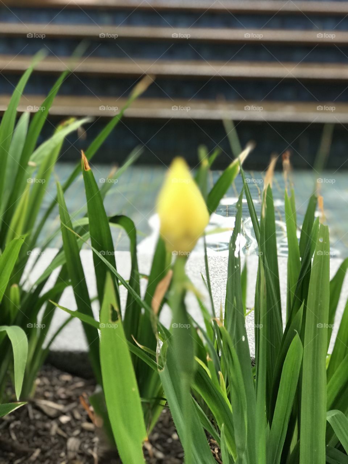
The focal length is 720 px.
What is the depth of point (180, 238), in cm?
39.3
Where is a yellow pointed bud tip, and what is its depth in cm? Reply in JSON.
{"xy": [181, 208], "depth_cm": 39.4}
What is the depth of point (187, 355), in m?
0.446
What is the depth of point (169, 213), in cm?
39.4
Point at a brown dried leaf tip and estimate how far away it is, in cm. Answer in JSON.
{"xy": [161, 291], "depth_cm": 44.5}
